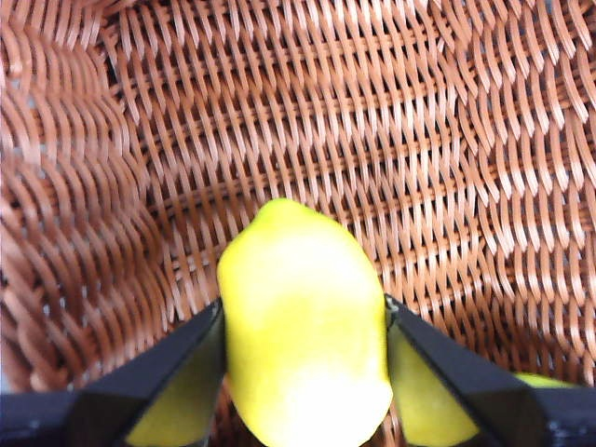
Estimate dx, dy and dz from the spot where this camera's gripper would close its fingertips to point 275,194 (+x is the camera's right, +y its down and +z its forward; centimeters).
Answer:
(-1.3, -4.2, 4.5)

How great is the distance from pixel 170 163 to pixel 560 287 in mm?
155

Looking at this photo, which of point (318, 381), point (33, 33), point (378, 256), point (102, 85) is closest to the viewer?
point (318, 381)

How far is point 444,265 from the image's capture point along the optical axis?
182 millimetres

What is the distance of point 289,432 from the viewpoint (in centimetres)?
10.6

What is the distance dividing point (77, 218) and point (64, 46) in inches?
2.33

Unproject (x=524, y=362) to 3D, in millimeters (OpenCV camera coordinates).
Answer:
(93, 59, 181)

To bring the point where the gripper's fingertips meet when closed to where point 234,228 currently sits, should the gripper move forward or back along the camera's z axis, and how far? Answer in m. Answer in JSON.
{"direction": "forward", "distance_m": 0.043}

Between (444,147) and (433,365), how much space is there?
0.114 metres

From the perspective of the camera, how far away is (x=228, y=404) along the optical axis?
0.171 metres

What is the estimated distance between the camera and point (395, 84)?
178mm

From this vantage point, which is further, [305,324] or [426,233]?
[426,233]

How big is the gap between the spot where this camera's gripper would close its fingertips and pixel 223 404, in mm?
72

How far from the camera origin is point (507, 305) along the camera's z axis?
0.182 m

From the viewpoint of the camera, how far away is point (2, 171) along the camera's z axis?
0.105 m

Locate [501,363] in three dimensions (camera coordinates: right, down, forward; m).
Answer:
(0.087, 0.062, 0.188)

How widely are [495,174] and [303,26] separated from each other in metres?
0.097

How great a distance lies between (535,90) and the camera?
0.498 ft

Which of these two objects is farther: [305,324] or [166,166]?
[166,166]

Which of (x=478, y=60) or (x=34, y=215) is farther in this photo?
(x=478, y=60)

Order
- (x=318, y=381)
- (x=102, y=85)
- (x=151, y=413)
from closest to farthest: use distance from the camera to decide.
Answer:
(x=151, y=413), (x=318, y=381), (x=102, y=85)

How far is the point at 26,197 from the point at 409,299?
0.462 feet

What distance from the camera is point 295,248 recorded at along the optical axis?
113 millimetres

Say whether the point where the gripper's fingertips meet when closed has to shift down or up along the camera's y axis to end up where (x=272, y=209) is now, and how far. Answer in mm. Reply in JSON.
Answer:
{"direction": "up", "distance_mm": 34}

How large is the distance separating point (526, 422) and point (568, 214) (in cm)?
11.7

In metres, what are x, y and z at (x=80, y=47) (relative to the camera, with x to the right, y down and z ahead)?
(-0.077, -0.061, 0.146)

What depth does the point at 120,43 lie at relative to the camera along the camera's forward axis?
0.159 m
